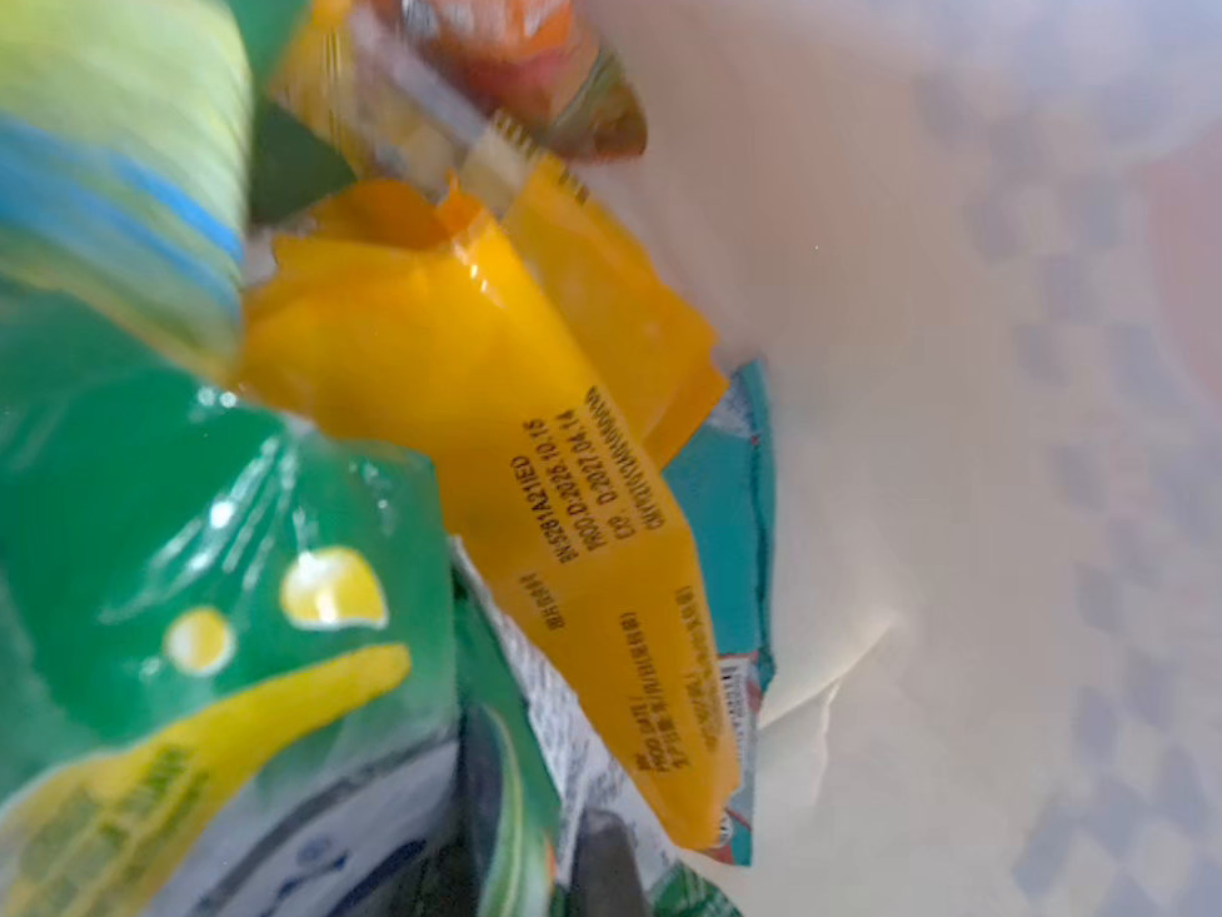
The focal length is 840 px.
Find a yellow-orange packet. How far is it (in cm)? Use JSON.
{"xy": [404, 333], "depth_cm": 12.5}
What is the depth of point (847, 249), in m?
0.201
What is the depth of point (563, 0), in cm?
19.2
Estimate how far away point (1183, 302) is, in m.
0.128
